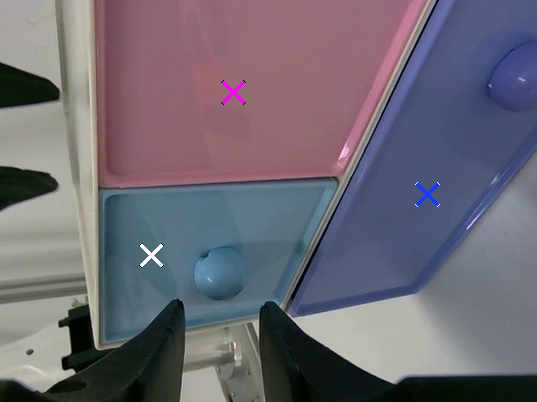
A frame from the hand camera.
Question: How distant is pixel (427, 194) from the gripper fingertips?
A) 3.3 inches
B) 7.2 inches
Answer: A) 3.3 inches

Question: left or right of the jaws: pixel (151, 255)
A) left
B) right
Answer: A) left

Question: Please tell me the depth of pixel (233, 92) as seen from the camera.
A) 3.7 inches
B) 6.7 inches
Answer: A) 3.7 inches

